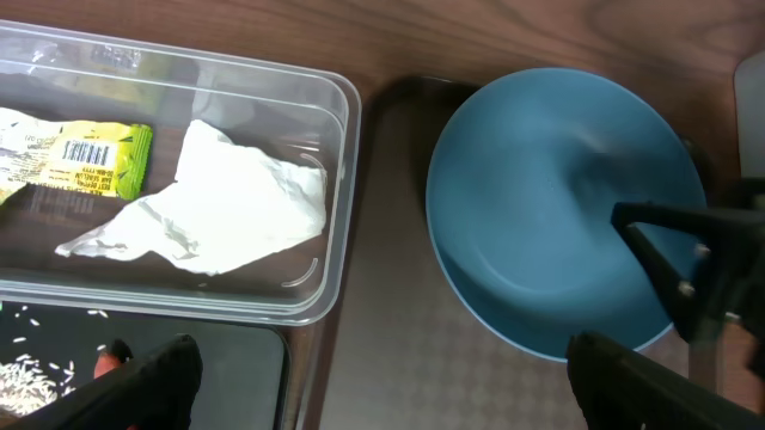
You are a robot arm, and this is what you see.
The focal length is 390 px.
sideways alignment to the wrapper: 8 inches left
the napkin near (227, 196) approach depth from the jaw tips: 7 inches
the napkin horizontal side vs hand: Left
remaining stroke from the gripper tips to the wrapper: 7 inches
